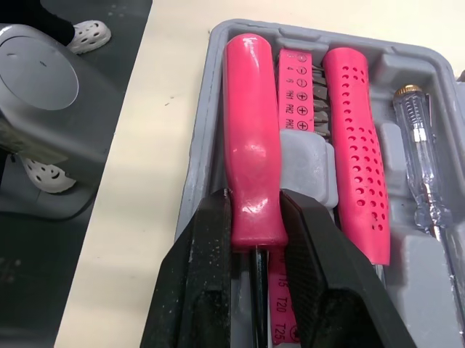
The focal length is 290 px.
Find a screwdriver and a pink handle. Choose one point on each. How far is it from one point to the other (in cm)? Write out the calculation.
Screwdriver: pixel (433, 217), depth ≈ 11.8 cm
Pink handle: pixel (252, 148), depth ≈ 9.8 cm
Offset across the image ≈ 8.2 cm
Depth offset = 11.8 - 9.8 = 2.0 cm
Distance = √(offset across the image² + depth offset²) = √(8.2² + 2.0²) = 8.4 cm
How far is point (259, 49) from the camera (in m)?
0.114
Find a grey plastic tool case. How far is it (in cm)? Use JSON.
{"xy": [417, 278], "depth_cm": 10.4}
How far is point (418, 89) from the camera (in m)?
0.136
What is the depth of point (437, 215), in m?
0.118
